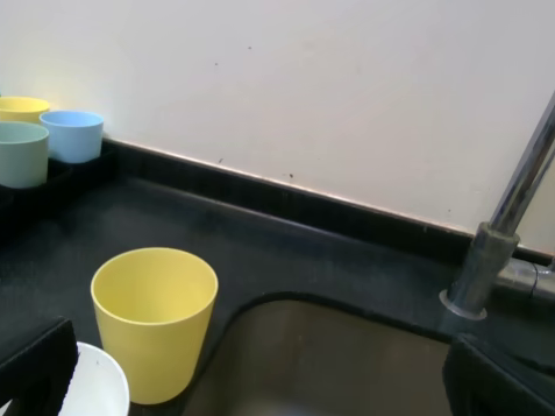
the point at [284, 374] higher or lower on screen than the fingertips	lower
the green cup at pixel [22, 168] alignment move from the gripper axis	26 cm left, 8 cm down
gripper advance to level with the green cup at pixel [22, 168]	31 cm
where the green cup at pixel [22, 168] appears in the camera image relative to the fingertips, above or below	above
